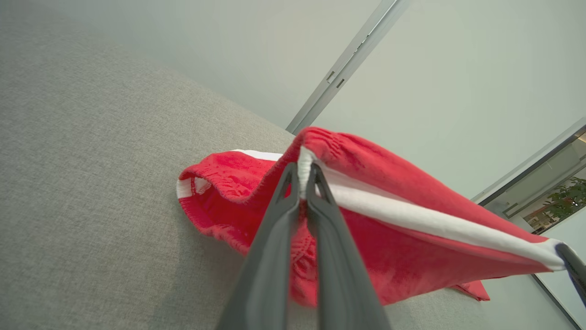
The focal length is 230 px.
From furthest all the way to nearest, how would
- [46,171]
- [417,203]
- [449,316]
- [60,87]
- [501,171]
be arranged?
[501,171] > [449,316] > [60,87] > [46,171] > [417,203]

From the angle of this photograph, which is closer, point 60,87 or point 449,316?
point 60,87

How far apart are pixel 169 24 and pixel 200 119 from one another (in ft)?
1.536

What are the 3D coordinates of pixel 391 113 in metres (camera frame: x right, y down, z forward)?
(0.372, -0.168, 0.841)

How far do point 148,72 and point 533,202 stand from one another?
567.2cm

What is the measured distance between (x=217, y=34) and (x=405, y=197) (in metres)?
0.699

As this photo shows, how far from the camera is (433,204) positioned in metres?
0.111

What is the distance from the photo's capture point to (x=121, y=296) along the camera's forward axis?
149 millimetres

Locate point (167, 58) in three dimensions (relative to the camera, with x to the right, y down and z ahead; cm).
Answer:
(-37.5, -29.5, 65.5)

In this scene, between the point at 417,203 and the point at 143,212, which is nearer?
the point at 417,203

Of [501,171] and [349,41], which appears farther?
[501,171]

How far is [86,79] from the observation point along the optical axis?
25.5cm

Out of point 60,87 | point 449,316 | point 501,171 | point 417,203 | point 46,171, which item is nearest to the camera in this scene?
point 417,203

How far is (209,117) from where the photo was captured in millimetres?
349

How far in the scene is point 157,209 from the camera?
7.89 inches

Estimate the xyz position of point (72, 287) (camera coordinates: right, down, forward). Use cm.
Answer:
(-14.4, 8.5, 13.6)

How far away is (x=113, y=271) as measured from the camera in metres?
0.154

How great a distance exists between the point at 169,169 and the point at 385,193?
218 mm

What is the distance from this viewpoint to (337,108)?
80.9 cm

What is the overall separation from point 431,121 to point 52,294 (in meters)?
1.049

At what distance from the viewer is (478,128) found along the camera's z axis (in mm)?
912

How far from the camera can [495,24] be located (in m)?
0.684

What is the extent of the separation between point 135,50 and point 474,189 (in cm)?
148.3
